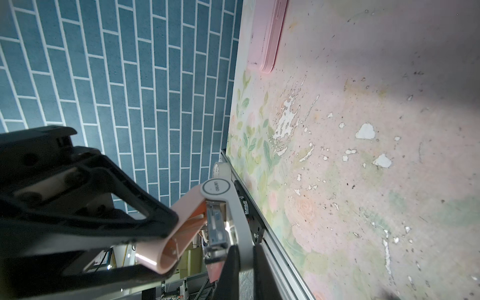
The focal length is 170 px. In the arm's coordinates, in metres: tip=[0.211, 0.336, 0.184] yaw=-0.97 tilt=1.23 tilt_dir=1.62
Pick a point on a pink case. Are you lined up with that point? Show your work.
Pink case: at (269, 14)
Where the gripper would land if it went straight down: (242, 253)
Error right in the picture ~ -0.177 m (measured parallel to the ground, though from here the point appears right of the landing spot)
Error up in the picture ~ 0.317 m
Picture right, in the arm's axes = (cos(yaw), sin(yaw)) = (cos(-0.97), sin(-0.97)) = (0.565, -0.825)
Picture up, in the arm's axes = (-sin(yaw), cos(yaw)) = (0.825, 0.565)
Move = error right * picture right + error up * picture up = -0.177 * (0.565, -0.825) + 0.317 * (0.825, 0.565) = (0.162, 0.325) m
Goal = tip + move = (0.211, 0.336) + (0.162, 0.325) = (0.373, 0.661) m
Length of the move = sqrt(0.162**2 + 0.325**2) = 0.363 m
Lined up (within 0.02 m)? 0.363 >= 0.02, so no
